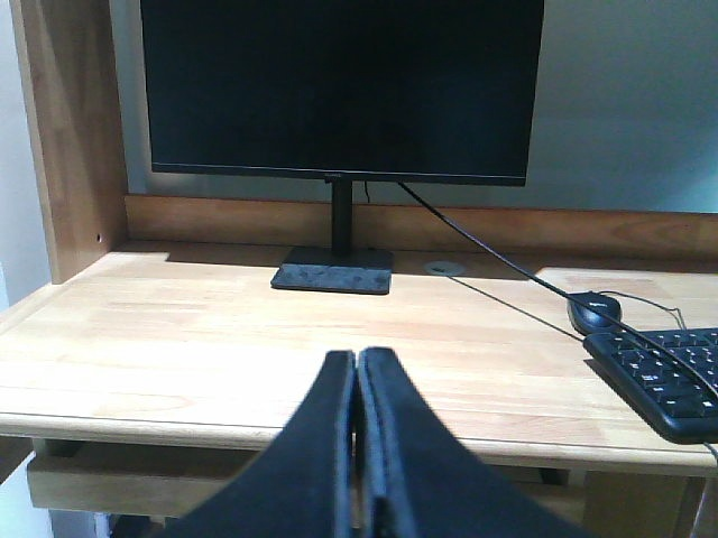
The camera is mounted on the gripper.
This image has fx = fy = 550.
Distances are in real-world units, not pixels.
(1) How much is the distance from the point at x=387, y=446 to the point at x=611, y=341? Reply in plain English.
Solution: They're about 0.591 m apart.
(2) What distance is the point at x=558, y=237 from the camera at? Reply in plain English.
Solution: Around 0.964 m.
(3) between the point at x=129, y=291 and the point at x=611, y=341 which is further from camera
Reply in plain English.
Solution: The farther one is the point at x=129, y=291.
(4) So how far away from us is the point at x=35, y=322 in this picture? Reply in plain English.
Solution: The depth is 0.684 m.
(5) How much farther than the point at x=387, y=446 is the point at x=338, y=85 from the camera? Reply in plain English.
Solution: Something like 0.684 m.
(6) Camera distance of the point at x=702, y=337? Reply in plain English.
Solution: The depth is 0.616 m.
